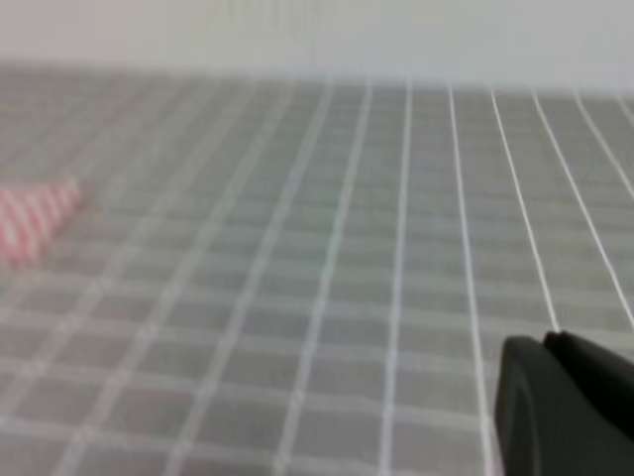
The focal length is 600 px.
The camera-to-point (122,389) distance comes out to 348 mm.
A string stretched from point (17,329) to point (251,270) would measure 160 mm.
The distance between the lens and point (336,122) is 698 mm.
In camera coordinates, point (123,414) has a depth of 332 mm.
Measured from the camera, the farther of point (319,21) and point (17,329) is point (319,21).
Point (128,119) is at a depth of 701 mm.
